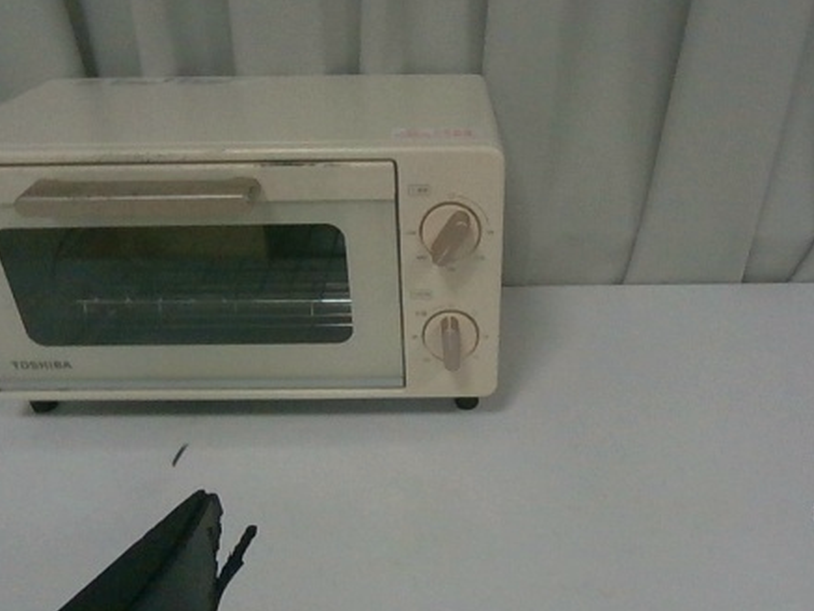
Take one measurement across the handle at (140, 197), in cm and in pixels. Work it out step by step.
Actual size ≈ 13.1 cm
Edge pixels: (17, 199), (256, 197)
Size in the image = √((256 - 17)² + (199 - 197)²) = 239 px
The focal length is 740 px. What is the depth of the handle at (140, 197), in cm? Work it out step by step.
Depth = focal length · actual size / size in the image = 740 · 13.1 / 239 = 40.6 cm
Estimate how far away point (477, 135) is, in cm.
43.4
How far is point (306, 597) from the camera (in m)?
0.400
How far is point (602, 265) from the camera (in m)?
0.653
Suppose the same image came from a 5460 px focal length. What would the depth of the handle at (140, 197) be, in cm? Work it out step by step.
Depth = focal length · actual size / size in the image = 5460 · 13.1 / 239 = 299.3 cm
